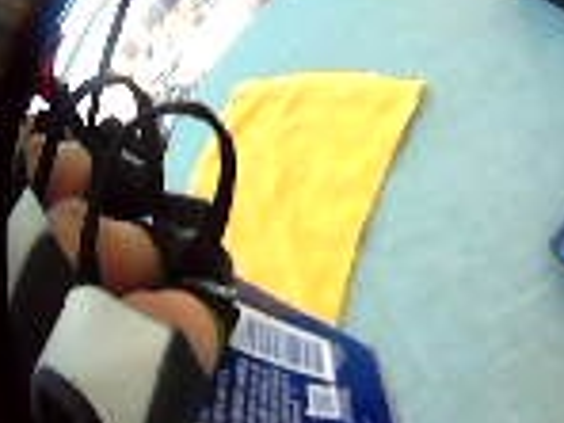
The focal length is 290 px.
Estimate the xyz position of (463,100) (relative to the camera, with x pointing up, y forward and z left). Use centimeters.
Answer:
(9.1, 18.8, -12.8)

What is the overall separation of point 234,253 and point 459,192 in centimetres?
23.6

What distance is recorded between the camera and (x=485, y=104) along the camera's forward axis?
0.565ft

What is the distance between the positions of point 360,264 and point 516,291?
11.8 cm

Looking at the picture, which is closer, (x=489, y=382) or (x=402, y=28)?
(x=489, y=382)

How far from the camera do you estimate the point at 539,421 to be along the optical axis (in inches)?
3.70

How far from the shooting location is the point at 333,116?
0.929 ft

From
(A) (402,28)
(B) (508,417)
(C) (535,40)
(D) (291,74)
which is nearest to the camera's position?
(B) (508,417)

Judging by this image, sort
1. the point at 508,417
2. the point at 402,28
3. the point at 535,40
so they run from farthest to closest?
the point at 402,28
the point at 535,40
the point at 508,417

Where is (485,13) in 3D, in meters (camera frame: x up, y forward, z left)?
(0.203, 0.200, -0.161)

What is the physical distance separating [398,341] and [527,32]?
280mm

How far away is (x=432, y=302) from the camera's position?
16.5cm

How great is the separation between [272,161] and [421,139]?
16.9 cm

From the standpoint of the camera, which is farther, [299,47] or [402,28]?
[299,47]

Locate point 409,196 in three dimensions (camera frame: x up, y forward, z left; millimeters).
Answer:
(12, 198, -89)

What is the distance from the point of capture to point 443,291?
16.0 cm

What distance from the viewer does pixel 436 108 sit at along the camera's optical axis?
204 mm

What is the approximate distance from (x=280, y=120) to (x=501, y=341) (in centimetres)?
31.5

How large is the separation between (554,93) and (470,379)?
0.215 metres

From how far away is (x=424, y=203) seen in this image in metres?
0.187

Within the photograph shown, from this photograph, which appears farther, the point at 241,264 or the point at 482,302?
the point at 241,264

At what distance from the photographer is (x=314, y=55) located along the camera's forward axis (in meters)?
0.363

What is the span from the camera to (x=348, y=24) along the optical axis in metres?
0.344
